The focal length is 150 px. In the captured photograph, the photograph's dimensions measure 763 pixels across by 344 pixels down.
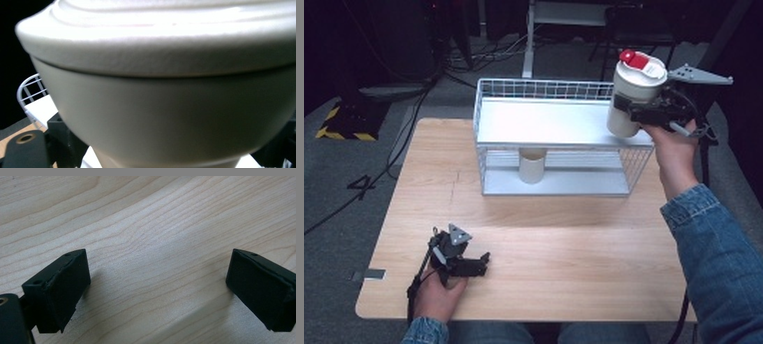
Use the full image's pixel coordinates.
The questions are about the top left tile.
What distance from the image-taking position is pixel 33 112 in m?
0.282

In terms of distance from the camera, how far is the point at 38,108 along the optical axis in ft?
0.957

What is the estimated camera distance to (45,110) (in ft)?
0.941
